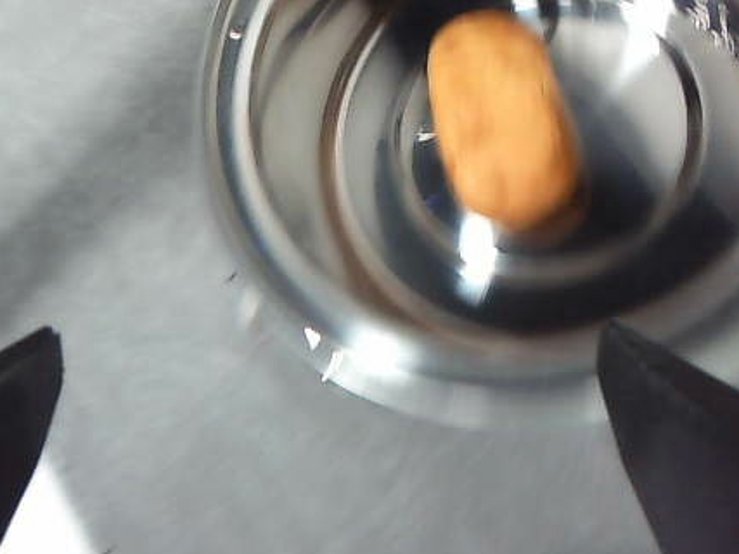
check: width of the potato at (504, 116) < 2cm?
=> No.
From end to end, how long is the potato at (504, 116)?
=> ~9.3cm.
